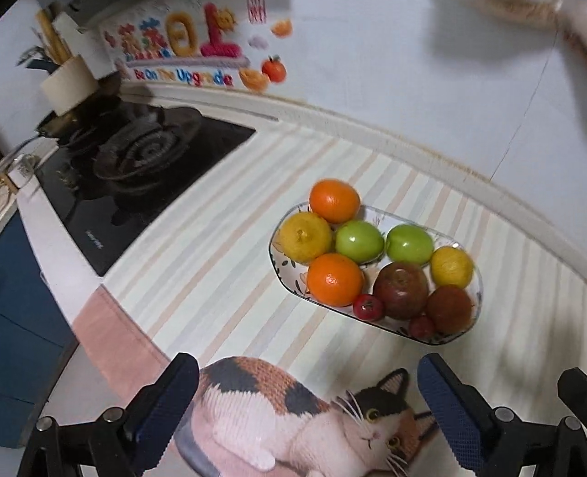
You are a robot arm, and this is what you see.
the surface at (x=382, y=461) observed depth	0.22 m
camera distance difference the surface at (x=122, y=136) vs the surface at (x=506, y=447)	0.49 m
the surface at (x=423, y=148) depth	0.43 m
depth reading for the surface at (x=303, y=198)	0.43 m
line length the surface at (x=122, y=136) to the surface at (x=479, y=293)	0.74 m
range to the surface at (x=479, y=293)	0.29 m
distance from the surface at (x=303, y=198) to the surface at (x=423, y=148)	0.23 m
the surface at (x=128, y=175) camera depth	0.42 m
